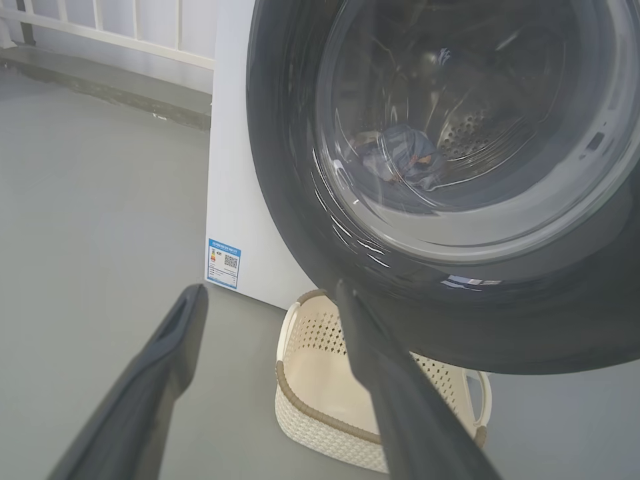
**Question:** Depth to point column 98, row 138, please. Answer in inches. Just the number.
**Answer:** 36.9

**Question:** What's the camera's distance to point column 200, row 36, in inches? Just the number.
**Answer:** 40.4

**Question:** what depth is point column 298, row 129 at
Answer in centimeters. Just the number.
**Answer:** 41.1

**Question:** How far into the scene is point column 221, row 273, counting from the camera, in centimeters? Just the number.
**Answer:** 61.5

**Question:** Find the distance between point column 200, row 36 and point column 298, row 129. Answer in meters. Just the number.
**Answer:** 0.902

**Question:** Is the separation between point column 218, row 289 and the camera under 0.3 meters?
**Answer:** No

